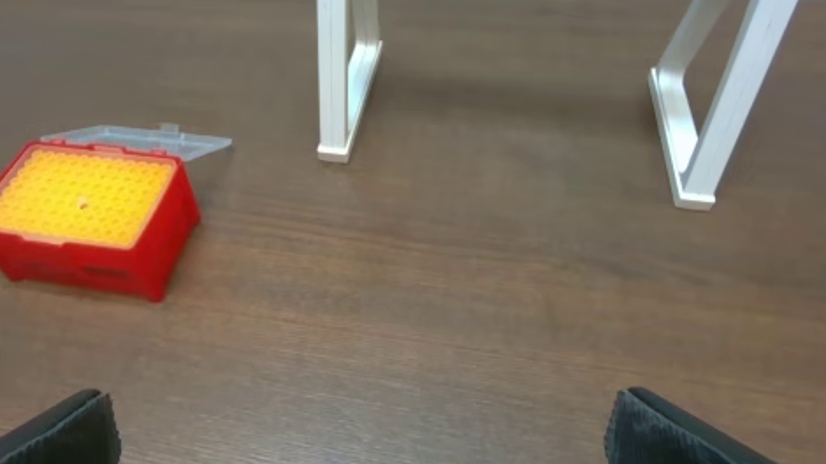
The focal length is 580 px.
| distance, fingertips to the tip box at pixel (85, 217) (inches) | 13 |
| hand lateral shift for the stand at pixel (333, 44) (inches; use signs: + is right) | -1 |
| gripper advance to level with the stand at pixel (333, 44) (inches) | 14 |
